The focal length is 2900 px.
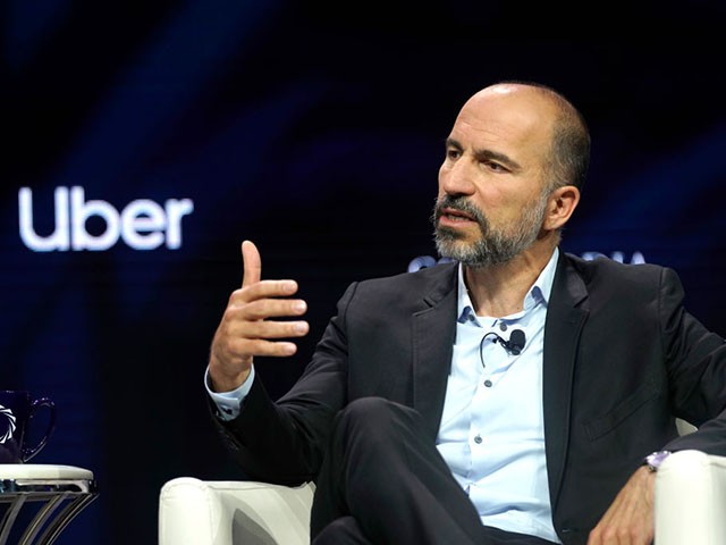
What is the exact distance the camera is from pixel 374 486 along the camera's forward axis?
14.2ft

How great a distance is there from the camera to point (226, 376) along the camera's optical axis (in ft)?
15.5

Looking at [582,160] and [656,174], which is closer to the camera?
[582,160]

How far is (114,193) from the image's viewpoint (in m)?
8.20

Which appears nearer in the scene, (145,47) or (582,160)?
(582,160)

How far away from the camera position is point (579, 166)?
18.7ft

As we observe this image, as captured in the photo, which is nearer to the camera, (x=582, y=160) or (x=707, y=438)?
(x=707, y=438)

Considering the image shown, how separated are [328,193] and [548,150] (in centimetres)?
269

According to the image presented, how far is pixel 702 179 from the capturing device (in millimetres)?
8102

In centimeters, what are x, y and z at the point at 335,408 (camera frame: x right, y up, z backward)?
(-5, -25, -538)

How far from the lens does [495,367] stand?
5.27 metres

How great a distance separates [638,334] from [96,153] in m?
3.27

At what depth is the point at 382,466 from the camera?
14.3 ft

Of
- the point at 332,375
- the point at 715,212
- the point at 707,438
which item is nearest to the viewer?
the point at 707,438

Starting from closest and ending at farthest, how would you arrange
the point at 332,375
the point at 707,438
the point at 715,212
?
the point at 707,438 < the point at 332,375 < the point at 715,212

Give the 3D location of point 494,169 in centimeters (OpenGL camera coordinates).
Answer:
(24, 19, -541)

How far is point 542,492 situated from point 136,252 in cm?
343

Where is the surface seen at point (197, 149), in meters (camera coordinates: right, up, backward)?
(-0.47, 0.35, -8.23)

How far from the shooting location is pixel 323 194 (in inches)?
322

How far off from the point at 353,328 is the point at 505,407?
19.0 inches

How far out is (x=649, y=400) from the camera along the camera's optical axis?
5.14m

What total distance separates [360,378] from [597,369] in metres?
0.48

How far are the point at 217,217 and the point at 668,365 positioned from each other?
10.2 feet
